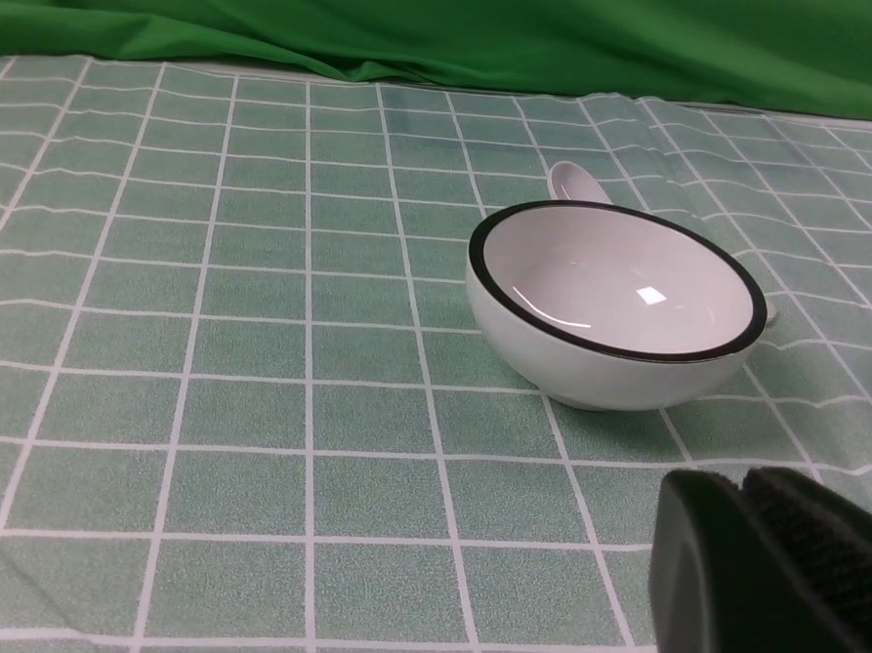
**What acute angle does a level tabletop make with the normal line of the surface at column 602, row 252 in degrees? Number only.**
44

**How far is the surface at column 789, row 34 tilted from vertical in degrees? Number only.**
4

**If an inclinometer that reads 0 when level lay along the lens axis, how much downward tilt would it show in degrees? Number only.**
35

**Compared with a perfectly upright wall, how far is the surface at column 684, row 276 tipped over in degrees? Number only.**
42

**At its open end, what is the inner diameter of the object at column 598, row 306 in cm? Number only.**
11

